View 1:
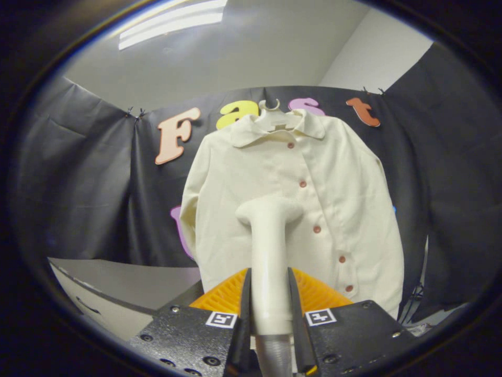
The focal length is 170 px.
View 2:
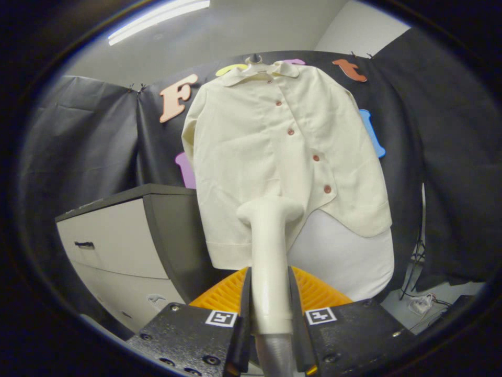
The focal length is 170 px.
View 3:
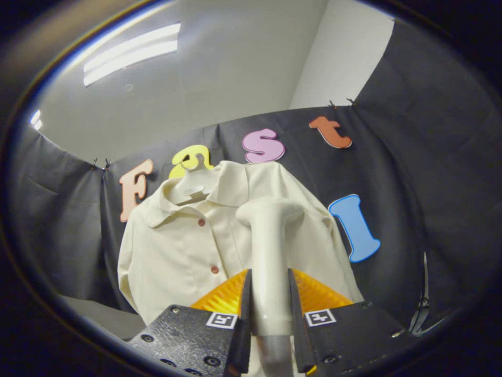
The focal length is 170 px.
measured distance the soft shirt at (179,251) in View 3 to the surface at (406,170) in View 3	994 millimeters
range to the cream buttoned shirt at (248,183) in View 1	334 millimeters
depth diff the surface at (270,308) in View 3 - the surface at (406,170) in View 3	-504 millimeters
